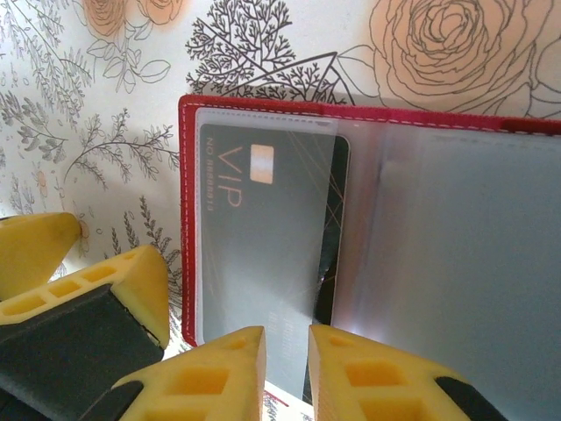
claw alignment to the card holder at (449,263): right: 3.8 centimeters, up: 2.7 centimeters
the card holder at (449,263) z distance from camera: 8.0 centimeters
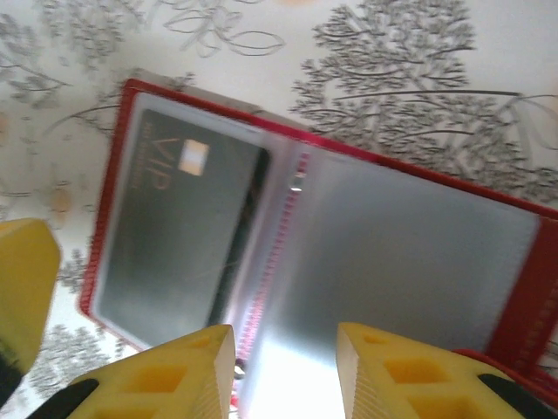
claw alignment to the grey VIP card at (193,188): left: 3.5 centimeters, up: 2.4 centimeters
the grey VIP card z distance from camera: 13.0 centimeters
